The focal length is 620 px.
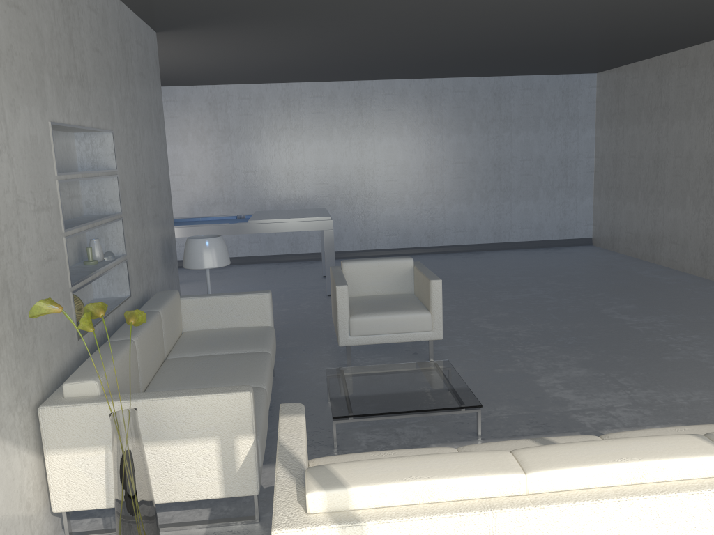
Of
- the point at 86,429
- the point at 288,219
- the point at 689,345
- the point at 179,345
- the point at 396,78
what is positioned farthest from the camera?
the point at 396,78

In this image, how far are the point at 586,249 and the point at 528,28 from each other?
445cm

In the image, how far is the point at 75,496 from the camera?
2.40 metres

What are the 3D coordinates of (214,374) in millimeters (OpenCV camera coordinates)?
(-744, 558, 3226)

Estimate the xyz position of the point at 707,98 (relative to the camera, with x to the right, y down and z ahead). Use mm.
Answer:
(3711, -1791, 6550)

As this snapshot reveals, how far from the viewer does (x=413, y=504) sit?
1.58 meters

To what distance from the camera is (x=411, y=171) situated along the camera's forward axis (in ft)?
29.1

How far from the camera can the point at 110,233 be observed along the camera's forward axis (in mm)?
3677

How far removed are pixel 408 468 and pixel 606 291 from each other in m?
5.30

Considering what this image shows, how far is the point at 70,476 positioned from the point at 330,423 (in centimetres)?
146

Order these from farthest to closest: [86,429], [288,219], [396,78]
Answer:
1. [396,78]
2. [288,219]
3. [86,429]

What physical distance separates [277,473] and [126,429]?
0.62 metres

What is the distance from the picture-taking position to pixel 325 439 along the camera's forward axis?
10.8 ft

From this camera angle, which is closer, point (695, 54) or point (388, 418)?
point (388, 418)

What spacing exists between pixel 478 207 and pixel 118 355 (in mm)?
7078

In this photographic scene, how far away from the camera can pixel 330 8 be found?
4.33 m

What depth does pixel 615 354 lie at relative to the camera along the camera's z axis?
4.41 metres

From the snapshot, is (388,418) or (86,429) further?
(388,418)

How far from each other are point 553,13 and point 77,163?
3.65 metres

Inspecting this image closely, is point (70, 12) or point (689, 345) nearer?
point (70, 12)

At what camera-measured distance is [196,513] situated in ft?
8.64

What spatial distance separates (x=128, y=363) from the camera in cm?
280

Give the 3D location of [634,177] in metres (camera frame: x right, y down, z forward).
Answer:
(3.62, -1.17, 8.05)
